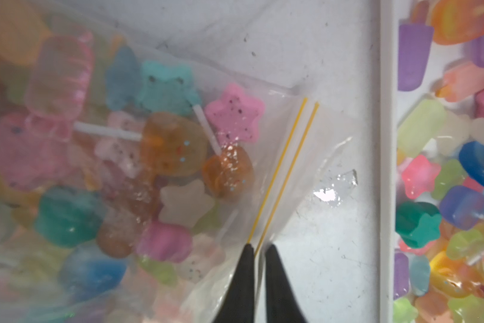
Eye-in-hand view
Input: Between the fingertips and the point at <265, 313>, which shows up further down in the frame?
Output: The point at <265, 313>.
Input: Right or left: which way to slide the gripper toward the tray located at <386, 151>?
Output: Right.
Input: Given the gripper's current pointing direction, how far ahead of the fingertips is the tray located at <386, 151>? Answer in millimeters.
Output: Approximately 24mm.
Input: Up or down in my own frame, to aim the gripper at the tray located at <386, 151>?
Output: Up.
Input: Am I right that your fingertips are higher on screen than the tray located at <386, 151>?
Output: No.
